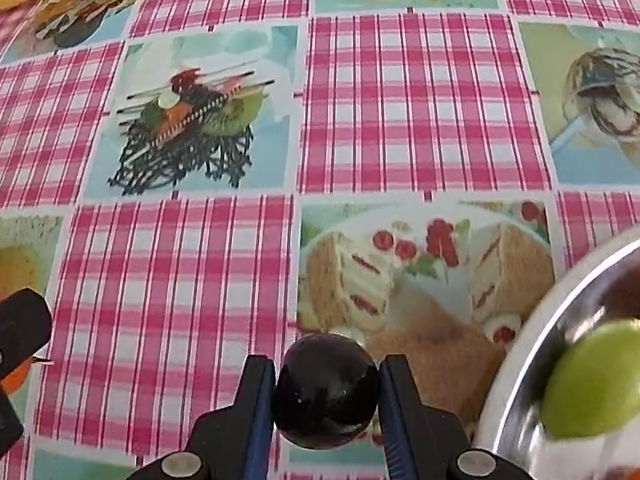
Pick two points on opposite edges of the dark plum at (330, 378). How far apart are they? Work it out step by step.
Physical span: about 2.8 cm
Edges: (310, 449), (343, 335)
Apparent span = sqrt((343 - 310)^2 + (449 - 335)^2) = 119 px
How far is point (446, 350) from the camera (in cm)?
19.7
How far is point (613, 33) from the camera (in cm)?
25.6
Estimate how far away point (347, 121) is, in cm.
25.1
